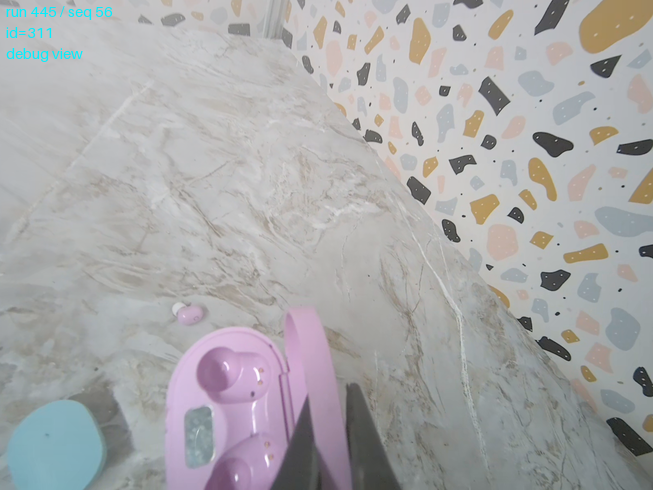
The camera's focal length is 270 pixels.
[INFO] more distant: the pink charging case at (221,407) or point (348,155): point (348,155)
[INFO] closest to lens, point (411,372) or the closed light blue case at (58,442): the closed light blue case at (58,442)
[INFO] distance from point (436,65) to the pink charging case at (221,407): 55 cm
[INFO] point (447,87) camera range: 46 cm
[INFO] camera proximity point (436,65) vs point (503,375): point (503,375)
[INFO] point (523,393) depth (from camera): 39 cm
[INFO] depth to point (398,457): 28 cm
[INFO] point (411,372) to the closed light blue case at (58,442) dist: 32 cm
